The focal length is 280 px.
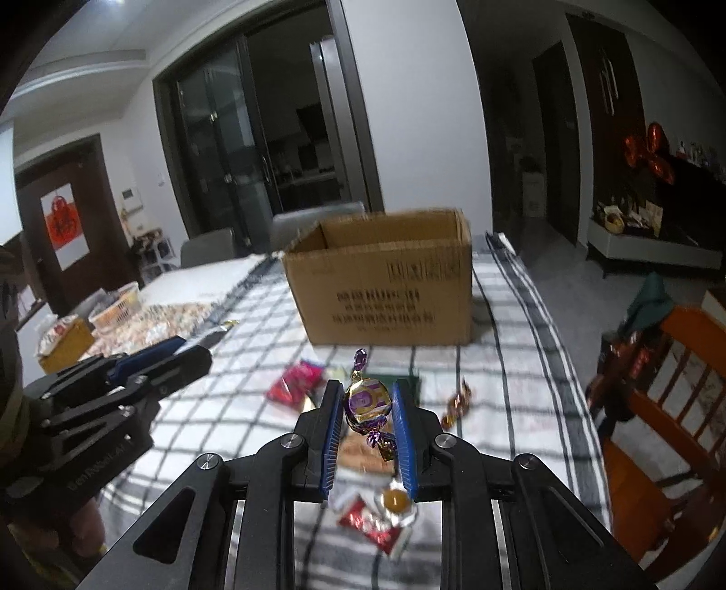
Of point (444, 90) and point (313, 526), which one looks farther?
point (444, 90)

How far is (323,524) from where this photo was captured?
0.647ft

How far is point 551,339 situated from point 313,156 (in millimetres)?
3867

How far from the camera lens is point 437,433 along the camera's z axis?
8.4 centimetres

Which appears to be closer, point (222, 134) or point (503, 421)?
point (503, 421)

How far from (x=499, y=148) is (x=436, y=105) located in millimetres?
2386

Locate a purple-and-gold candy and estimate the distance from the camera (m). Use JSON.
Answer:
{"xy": [366, 402], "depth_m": 0.118}

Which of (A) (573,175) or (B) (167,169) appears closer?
(B) (167,169)

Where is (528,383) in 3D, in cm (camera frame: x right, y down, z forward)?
(19.1, 8.3, 28.4)

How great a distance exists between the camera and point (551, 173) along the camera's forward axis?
2.397 m

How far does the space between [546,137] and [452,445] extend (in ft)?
11.911

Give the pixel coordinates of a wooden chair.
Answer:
[672,390]

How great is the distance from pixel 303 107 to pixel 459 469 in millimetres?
3978

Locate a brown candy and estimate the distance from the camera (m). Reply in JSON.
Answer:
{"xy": [456, 404], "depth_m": 0.273}

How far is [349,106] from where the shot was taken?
1233mm

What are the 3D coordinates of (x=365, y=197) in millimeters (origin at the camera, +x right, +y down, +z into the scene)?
(-8, -674, 1547)

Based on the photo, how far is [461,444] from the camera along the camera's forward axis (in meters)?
0.076

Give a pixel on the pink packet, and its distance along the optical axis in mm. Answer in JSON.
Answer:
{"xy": [295, 381], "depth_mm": 335}

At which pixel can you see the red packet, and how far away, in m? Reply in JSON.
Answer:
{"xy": [370, 529], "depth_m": 0.177}

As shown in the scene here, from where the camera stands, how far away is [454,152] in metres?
1.200

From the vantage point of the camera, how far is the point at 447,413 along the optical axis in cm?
27.2

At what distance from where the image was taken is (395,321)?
35.6cm
